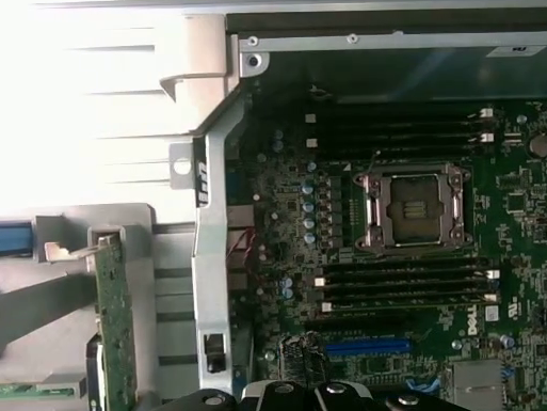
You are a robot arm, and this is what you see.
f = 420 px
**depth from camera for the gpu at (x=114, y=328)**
Somewhere near 0.311 meters.

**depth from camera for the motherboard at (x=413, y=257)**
Somewhere near 0.357 meters.

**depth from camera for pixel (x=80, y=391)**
Somewhere near 0.343 meters.

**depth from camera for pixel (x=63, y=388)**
Somewhere near 0.343 meters.

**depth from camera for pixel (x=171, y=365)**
Somewhere near 0.373 meters.

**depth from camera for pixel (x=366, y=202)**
Somewhere near 0.357 meters.

